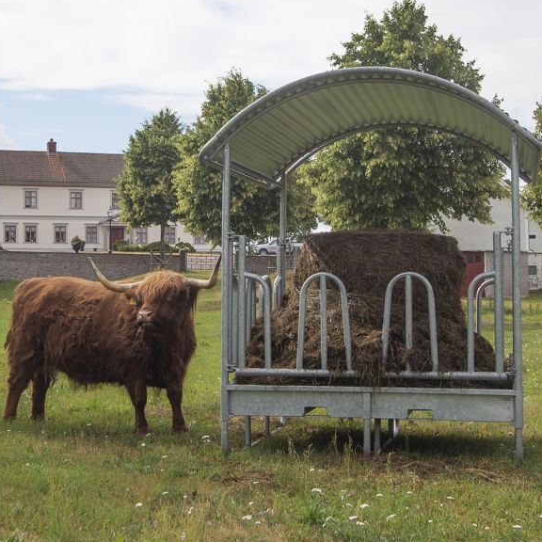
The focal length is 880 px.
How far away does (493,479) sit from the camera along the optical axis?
6.95 meters

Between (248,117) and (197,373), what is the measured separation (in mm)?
7575

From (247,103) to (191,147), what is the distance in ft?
11.8

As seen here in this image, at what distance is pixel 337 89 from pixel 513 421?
3529mm

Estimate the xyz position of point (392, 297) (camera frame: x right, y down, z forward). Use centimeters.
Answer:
(117, 26, 840)

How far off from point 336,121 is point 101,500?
16.7 ft

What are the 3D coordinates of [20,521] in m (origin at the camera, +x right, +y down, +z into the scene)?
(-1.58, 1.58, 5.57)

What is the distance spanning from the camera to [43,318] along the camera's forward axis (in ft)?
33.1

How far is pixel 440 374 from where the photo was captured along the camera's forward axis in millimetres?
7642

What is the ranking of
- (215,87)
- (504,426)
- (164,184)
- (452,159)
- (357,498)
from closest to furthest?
(357,498) → (504,426) → (452,159) → (215,87) → (164,184)

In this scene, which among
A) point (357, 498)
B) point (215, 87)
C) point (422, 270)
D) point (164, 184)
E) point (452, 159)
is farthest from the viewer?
point (164, 184)

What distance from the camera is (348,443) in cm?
833

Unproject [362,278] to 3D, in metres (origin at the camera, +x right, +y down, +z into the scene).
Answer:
(0.88, 0.08, 8.38)

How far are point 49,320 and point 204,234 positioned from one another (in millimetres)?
31877

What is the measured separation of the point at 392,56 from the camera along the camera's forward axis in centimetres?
3111

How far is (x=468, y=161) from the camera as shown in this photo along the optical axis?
30.0 meters

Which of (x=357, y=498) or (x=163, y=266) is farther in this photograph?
(x=163, y=266)

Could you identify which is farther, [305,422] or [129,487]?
[305,422]

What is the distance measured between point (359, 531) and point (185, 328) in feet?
14.8

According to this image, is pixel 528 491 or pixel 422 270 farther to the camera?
pixel 422 270

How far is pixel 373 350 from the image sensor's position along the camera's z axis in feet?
25.5

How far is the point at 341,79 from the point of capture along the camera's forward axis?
26.7 feet

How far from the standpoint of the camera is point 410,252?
835 cm
